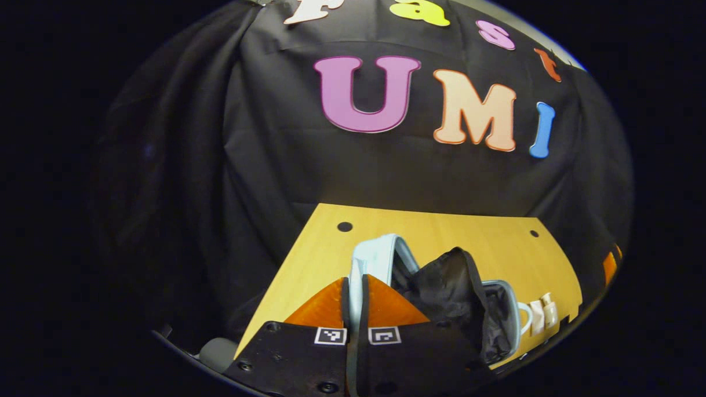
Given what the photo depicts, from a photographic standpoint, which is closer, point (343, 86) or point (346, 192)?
point (343, 86)

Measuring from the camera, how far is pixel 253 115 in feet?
1.75

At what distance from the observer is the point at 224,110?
0.49 metres

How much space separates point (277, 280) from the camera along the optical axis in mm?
411

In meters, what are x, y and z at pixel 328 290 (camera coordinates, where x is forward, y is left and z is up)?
(0.109, 0.017, -0.069)

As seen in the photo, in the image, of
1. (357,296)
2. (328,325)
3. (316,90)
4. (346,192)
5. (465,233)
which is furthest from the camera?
(346,192)

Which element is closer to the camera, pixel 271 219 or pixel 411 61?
pixel 411 61

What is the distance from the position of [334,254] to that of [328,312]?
44.6cm

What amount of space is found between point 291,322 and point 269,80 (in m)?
0.69

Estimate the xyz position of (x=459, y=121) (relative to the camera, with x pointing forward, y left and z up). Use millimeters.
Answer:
(464, -329, 272)

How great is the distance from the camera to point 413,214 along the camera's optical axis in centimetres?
68.9

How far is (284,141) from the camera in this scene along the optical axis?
606 mm

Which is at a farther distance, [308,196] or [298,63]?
[308,196]

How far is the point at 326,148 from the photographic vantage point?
60.9 cm

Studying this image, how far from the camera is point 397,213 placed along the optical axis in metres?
0.70

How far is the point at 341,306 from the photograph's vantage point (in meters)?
0.09

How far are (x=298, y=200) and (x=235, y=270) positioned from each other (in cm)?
49.2

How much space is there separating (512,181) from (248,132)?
1062 mm

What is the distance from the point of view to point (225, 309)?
0.57 metres

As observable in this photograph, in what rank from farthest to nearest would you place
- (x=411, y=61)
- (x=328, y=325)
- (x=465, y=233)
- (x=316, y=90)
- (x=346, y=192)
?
1. (x=346, y=192)
2. (x=465, y=233)
3. (x=316, y=90)
4. (x=411, y=61)
5. (x=328, y=325)

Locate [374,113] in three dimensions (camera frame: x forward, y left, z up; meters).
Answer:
(0.499, -0.063, 0.287)

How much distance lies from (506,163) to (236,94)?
3.448ft

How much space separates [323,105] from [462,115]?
43.7cm
